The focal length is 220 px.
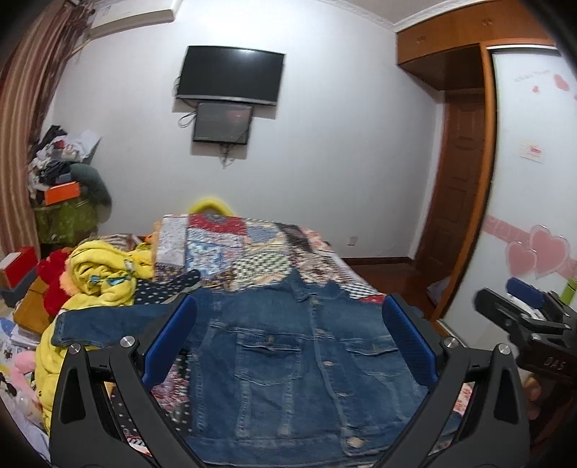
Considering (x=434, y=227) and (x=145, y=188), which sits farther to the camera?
(x=434, y=227)

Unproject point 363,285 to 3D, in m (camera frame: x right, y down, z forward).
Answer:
(0.267, 0.185, 0.736)

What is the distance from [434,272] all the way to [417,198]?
0.811 metres

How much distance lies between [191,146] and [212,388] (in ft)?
4.866

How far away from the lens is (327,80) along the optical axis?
4.637 ft

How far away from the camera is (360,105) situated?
1558 millimetres

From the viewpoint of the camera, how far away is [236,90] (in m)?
1.236

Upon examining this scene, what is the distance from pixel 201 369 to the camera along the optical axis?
30.8 cm

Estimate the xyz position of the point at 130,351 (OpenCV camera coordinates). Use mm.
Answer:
(-59, 44, 57)

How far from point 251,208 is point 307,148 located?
632 millimetres

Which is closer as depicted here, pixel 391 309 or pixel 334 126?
pixel 391 309

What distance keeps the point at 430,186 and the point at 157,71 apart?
2.732 metres

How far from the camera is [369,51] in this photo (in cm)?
137.1

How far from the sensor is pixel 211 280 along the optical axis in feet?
2.198

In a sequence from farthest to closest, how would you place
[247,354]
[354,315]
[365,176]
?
[365,176]
[354,315]
[247,354]

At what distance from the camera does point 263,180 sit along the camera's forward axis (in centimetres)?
159.8

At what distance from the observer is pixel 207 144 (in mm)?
1382

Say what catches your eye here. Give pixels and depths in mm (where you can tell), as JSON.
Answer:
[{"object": "blue denim jacket", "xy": [299, 364], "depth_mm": 360}, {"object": "yellow garment", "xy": [105, 274], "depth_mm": 426}, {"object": "wardrobe", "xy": [534, 179]}]
